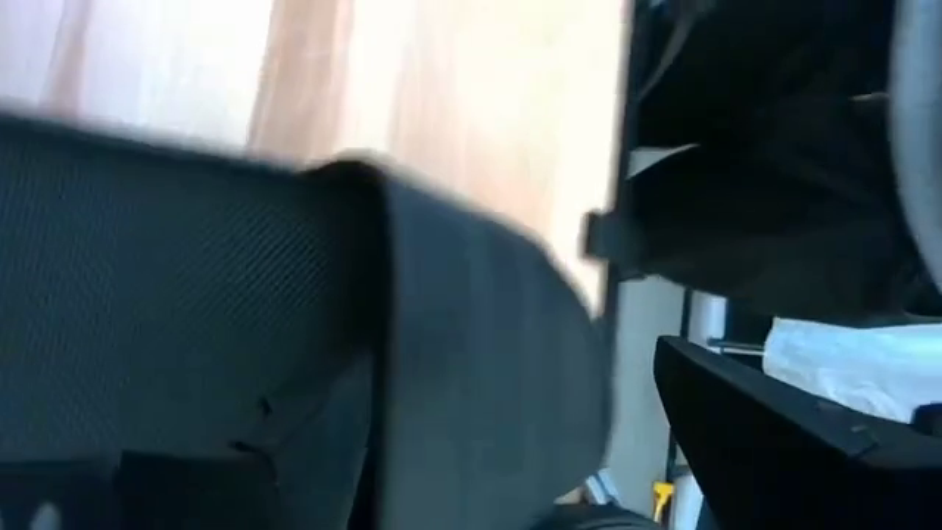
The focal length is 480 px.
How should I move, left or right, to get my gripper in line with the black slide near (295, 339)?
Left.
